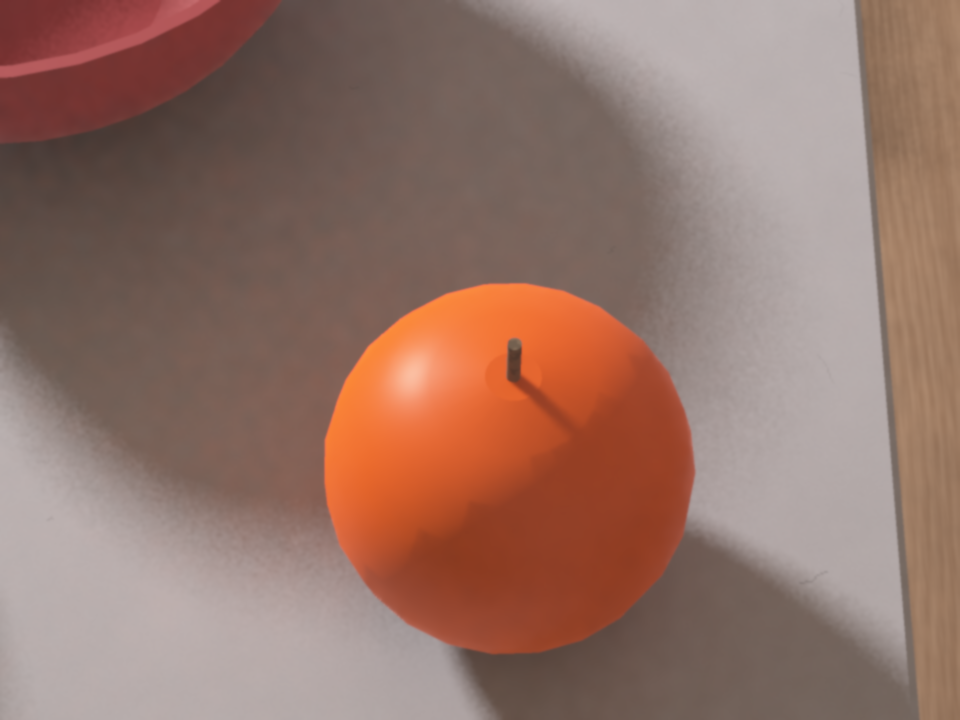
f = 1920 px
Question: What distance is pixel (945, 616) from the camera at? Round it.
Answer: About 53 inches from the camera.

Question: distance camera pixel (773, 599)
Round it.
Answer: About 15 inches.

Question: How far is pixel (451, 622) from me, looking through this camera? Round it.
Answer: It's about 13 inches away.

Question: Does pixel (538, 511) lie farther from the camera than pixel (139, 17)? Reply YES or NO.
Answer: NO.

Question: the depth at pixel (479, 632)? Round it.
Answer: It's roughly 13 inches from the lens.

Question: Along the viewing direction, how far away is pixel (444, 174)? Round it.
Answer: Roughly 17 inches.

